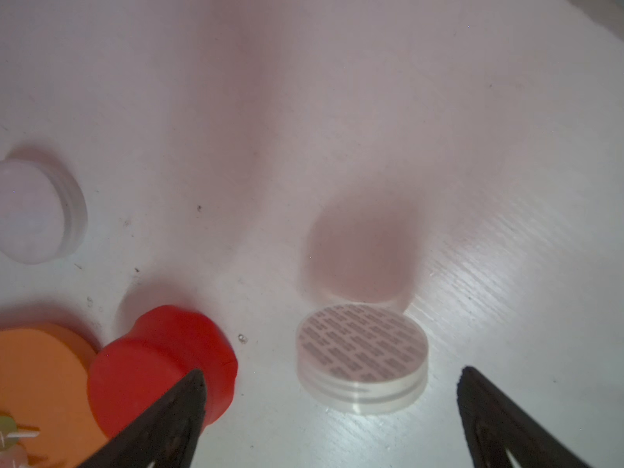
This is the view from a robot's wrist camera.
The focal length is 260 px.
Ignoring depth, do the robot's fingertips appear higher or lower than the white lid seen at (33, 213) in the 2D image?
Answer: In the 2D image, the robot's fingertips appear lower than the white lid seen at (33, 213).
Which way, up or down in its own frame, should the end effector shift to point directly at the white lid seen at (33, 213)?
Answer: The gripper should go up.
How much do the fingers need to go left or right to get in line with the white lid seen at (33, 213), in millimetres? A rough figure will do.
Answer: About 169 millimeters left.
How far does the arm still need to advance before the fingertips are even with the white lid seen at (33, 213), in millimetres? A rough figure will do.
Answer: Approx. 71 millimeters.
